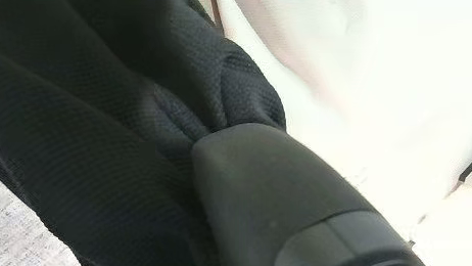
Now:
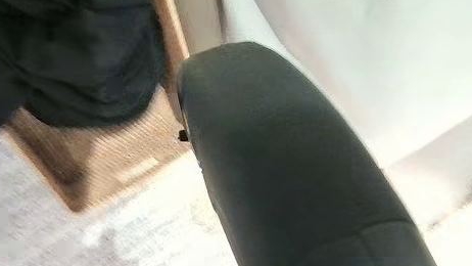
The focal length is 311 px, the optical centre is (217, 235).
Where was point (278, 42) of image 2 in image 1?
[275, 58]
